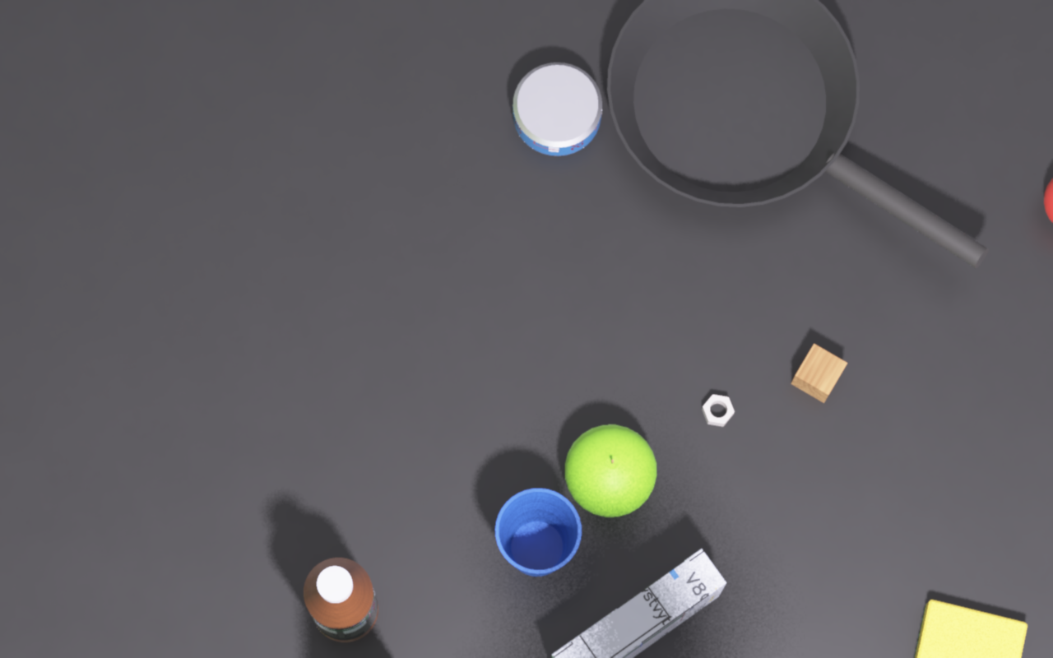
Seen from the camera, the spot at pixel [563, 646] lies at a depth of 235 centimetres.
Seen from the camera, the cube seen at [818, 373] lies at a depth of 247 centimetres.
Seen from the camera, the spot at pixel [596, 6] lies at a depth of 259 centimetres.
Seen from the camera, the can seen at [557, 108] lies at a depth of 253 centimetres.
